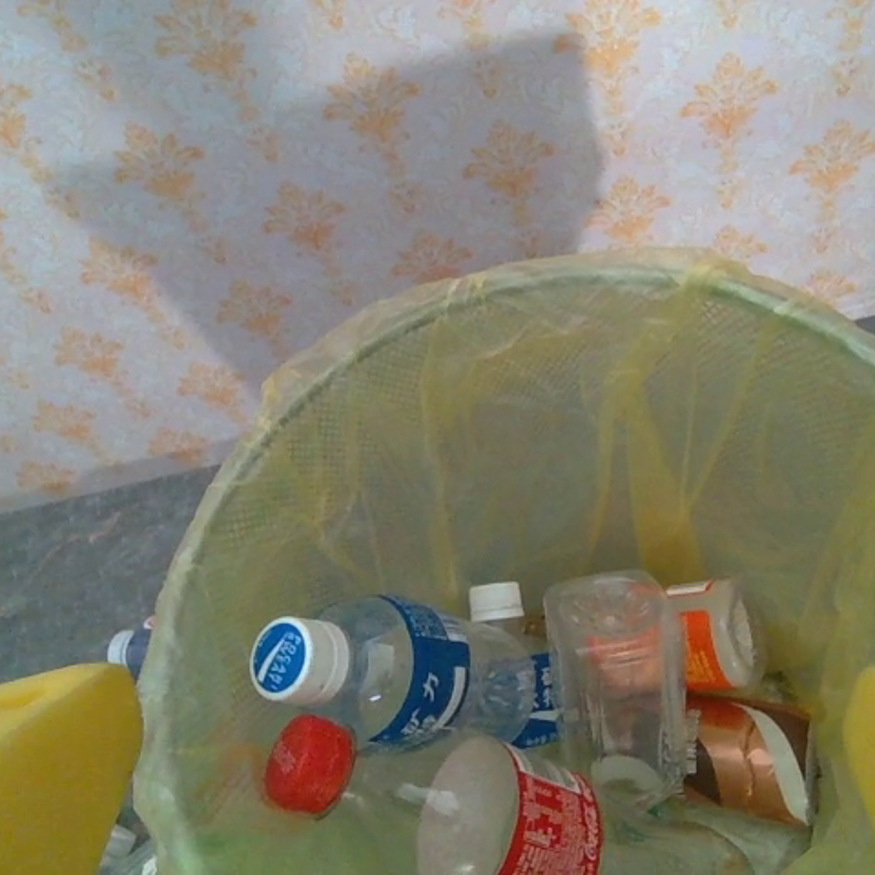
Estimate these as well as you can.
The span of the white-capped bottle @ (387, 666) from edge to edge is sixty millimetres.
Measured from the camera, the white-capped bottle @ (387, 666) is two hundred seventy-six millimetres away.
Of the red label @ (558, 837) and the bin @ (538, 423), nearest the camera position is the red label.
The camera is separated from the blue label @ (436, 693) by two hundred ninety-six millimetres.
